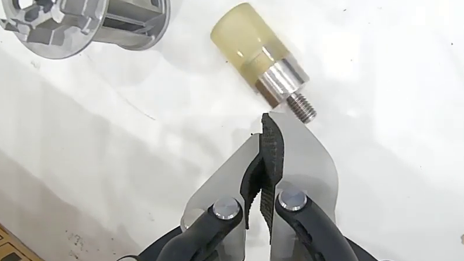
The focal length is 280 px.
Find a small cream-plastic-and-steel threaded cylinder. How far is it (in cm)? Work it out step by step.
Position in the image: (241, 35)
Edges: (224, 15), (312, 118)
Apparent size = √((312 - 224)² + (118 - 15)²) = 135 px
Actual size ≈ 6.2 cm
Depth = focal length × actual size / apparent size = 280 × 6.2 / 135 = 12.9 cm
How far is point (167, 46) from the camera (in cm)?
15.2
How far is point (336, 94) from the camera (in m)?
0.133
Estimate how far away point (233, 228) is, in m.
0.081
